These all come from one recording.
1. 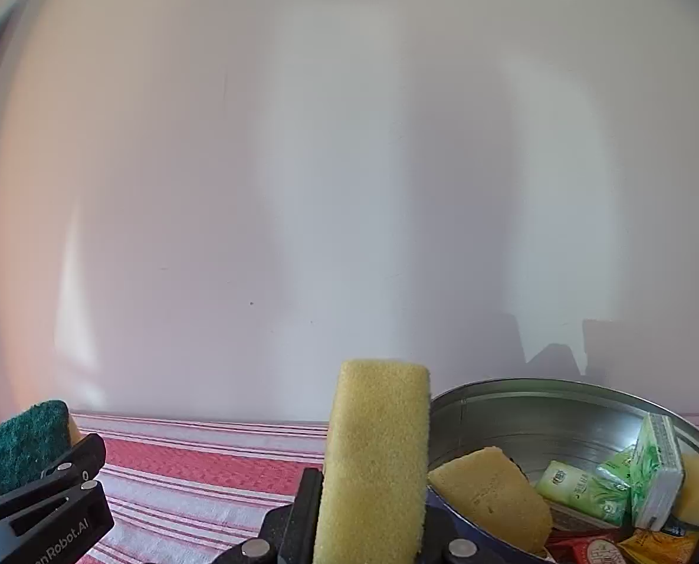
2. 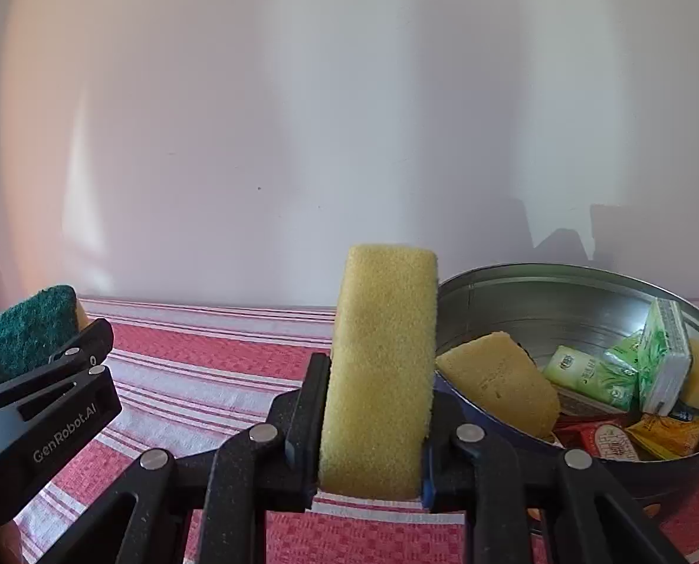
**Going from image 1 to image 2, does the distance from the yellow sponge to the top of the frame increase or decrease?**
decrease

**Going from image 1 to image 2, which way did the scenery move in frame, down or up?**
up

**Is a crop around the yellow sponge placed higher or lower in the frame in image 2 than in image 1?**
higher

